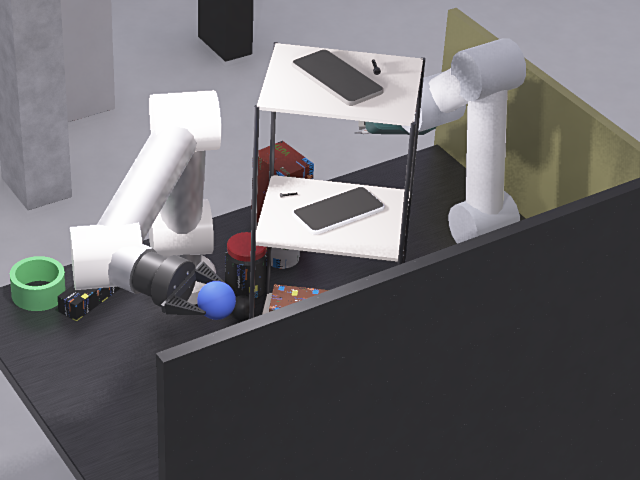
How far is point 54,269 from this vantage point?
283.9 centimetres

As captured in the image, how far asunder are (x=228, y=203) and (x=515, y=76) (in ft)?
6.170

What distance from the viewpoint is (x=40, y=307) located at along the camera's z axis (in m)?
2.796

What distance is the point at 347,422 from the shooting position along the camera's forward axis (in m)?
2.274

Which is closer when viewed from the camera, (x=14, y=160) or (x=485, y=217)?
(x=485, y=217)

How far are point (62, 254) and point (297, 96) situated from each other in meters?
1.957

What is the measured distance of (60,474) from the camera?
11.856 ft

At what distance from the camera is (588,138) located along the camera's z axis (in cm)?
284.6

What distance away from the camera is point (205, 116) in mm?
2540

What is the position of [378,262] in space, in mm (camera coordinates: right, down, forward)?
(108, 42, 2955)

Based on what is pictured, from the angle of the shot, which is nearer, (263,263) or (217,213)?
(263,263)

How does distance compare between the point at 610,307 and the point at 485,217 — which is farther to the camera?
the point at 485,217

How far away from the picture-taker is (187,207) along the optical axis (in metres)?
2.696

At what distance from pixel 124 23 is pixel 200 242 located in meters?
2.623

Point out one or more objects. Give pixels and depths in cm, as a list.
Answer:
- ball (242, 307): 277.8 cm

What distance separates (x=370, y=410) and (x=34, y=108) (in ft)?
7.181

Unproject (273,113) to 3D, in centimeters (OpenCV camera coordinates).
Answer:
(-7.6, -20.8, 262.7)

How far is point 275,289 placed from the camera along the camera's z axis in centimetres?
275.5
